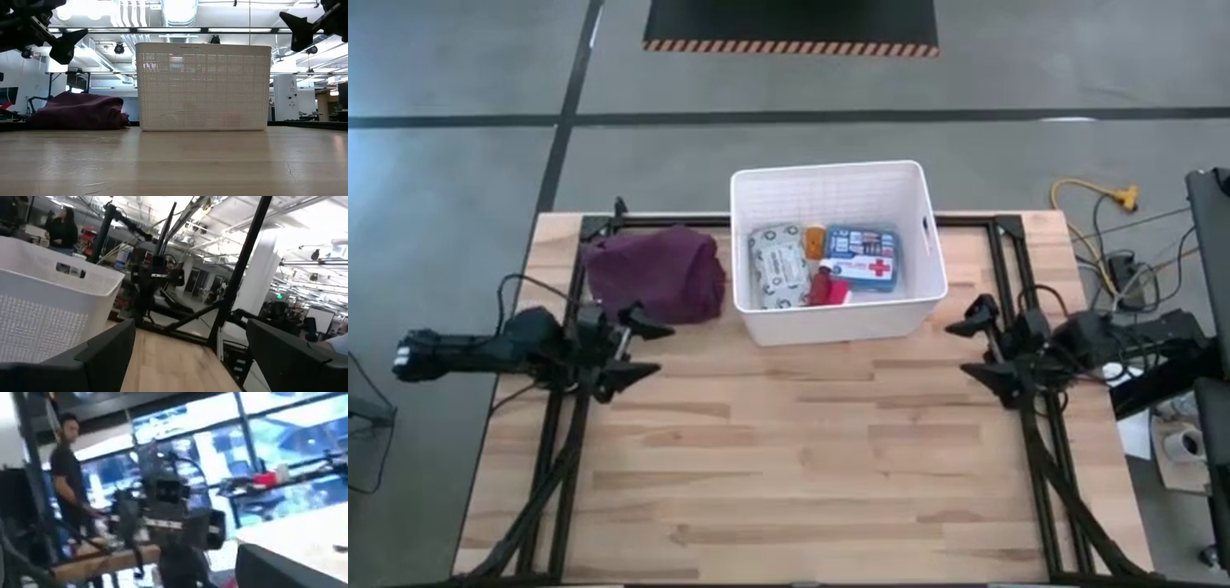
<question>Camera-to-point x=324, y=414 range (cm)? Just the number.</question>
<answer>467.2</answer>
<question>Which of the two, point x=201, y=525 or point x=324, y=572, is further from the camera?</question>
<answer>point x=201, y=525</answer>
<question>How much more remote from the camera is point x=284, y=399 than point x=201, y=544 (cm)? Just the number.</question>
<answer>407.3</answer>
<question>What distance is point x=329, y=570 from the camera at (cm)? Just the number.</question>
<answer>48.3</answer>
<question>I want to know how far point x=297, y=481 is from the camera. Answer in cm. Just the number.</question>
<answer>415.0</answer>
